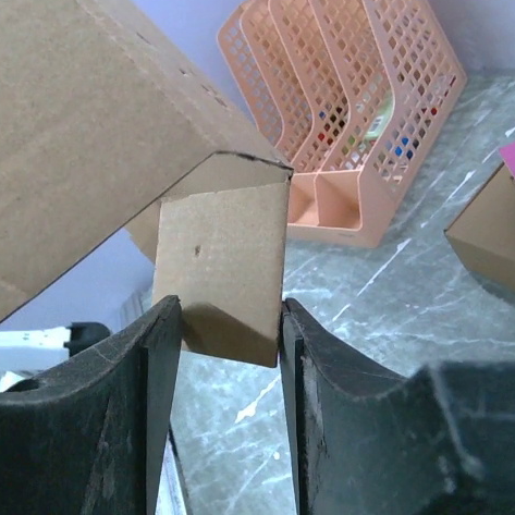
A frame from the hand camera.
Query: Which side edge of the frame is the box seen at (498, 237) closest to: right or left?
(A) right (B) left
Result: (A)
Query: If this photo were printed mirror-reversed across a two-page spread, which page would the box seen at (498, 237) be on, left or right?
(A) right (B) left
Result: (B)
